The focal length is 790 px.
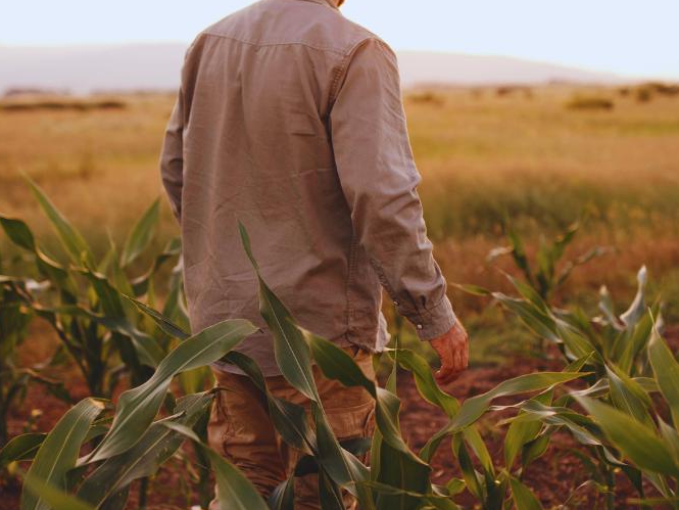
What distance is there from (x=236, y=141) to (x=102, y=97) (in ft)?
143

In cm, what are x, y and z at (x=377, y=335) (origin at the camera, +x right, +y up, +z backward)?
(9, -20, -191)

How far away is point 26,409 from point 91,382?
133cm

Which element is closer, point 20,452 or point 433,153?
point 20,452

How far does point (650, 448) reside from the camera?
3.55 feet

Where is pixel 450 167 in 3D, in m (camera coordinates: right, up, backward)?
(1.15, 0.91, -8.10)

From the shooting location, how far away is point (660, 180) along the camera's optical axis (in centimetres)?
692

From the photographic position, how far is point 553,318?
6.49 feet

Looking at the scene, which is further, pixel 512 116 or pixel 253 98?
pixel 512 116

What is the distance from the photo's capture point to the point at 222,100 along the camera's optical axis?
72.4 inches

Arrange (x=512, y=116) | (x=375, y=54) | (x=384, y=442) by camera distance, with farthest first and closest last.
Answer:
(x=512, y=116) > (x=375, y=54) > (x=384, y=442)

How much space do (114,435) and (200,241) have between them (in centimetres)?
69

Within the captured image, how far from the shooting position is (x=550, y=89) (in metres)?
45.7

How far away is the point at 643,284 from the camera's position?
2465 mm

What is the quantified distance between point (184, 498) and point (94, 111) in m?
24.2

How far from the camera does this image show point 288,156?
1778 mm

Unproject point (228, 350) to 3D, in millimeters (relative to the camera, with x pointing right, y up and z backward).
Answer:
(-191, -166, -1402)

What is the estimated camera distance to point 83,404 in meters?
1.39

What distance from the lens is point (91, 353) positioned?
9.21 feet

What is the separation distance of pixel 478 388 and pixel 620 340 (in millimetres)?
1464

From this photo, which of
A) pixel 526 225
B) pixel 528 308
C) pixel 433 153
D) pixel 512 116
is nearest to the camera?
pixel 528 308

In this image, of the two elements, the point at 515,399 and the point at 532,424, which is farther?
the point at 515,399

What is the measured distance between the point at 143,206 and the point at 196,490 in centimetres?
443
